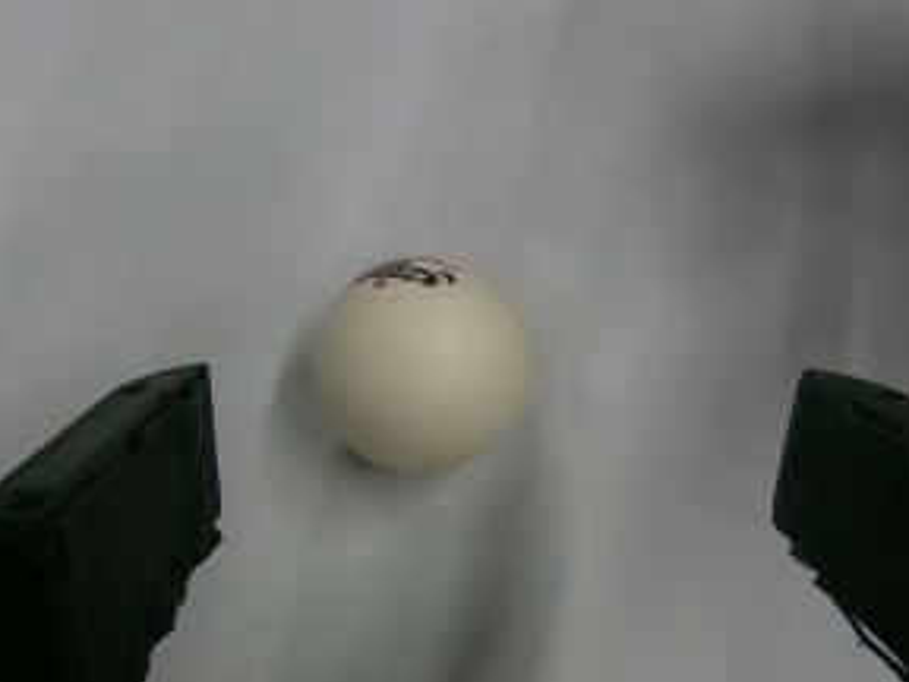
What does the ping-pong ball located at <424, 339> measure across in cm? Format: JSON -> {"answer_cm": 3.8}
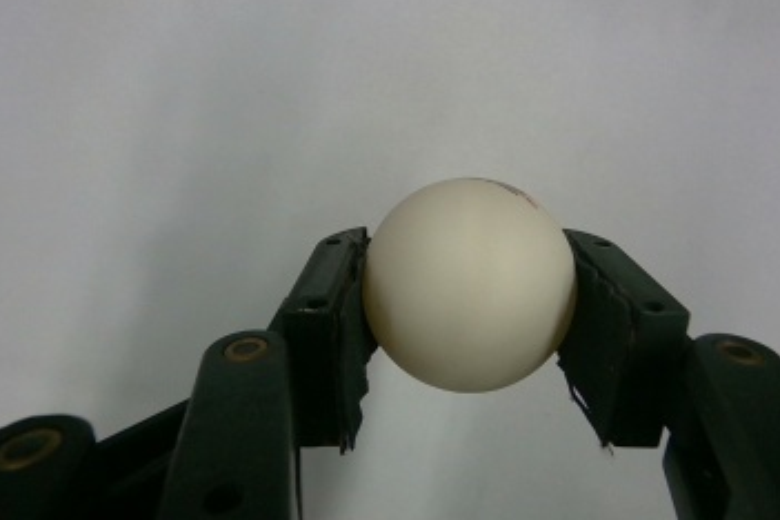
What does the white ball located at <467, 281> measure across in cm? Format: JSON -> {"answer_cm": 3.3}
